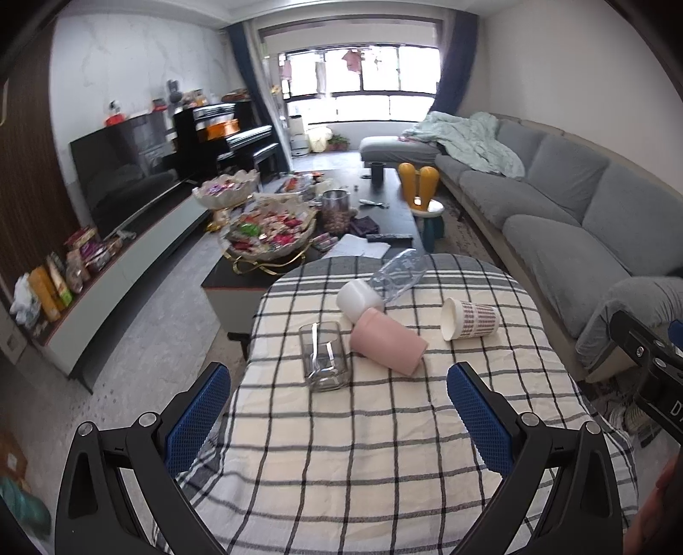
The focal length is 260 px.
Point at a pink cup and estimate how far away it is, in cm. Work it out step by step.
Location: (378, 336)
Edge pixels: (355, 324), (420, 359)
Span in the image = √((420 − 355)² + (359 − 324)²) = 74 px
Actual span ≈ 10.7 cm
Distance from the camera = focal length × actual span / span in the image = 260 × 10.7 / 74 = 37.6 cm
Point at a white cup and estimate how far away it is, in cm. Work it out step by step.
Location: (357, 295)
Edge pixels: (345, 314), (372, 289)
Span in the image = √((372 − 345)² + (314 − 289)²) = 37 px
Actual span ≈ 6.5 cm
Distance from the camera = focal length × actual span / span in the image = 260 × 6.5 / 37 = 45.7 cm
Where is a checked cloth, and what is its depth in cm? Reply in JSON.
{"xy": [375, 465], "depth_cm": 27.9}
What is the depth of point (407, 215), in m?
1.01
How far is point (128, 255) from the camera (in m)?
1.14
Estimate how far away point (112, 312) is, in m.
1.04
